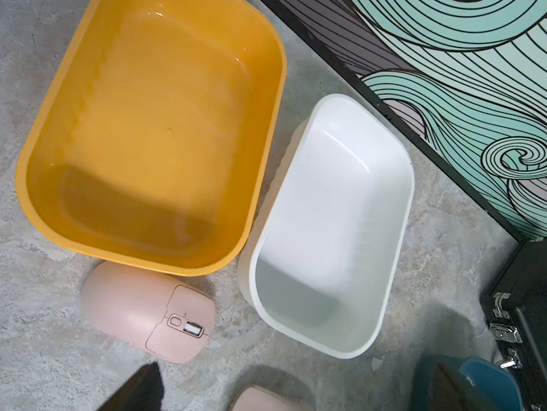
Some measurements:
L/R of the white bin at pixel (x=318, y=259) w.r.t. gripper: right
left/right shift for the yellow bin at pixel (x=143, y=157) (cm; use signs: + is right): -14.2
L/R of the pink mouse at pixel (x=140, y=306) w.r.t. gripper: left
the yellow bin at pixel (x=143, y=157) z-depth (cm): 29.5
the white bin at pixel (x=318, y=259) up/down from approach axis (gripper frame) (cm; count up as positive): -14.9
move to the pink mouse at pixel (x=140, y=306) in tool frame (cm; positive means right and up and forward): [-12.3, -9.9, 12.3]
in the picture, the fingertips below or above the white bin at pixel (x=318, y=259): below
